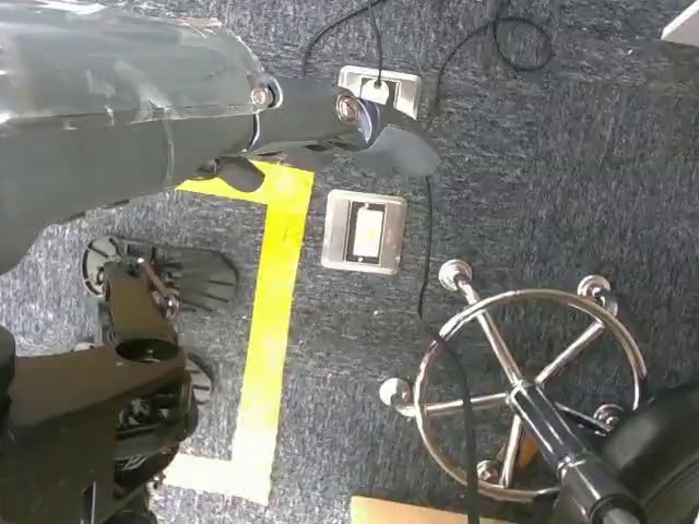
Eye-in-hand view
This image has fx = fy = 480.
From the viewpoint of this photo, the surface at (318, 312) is 74.0cm away.
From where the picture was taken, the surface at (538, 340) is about 75.9cm away.
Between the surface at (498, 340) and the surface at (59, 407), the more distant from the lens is the surface at (498, 340).
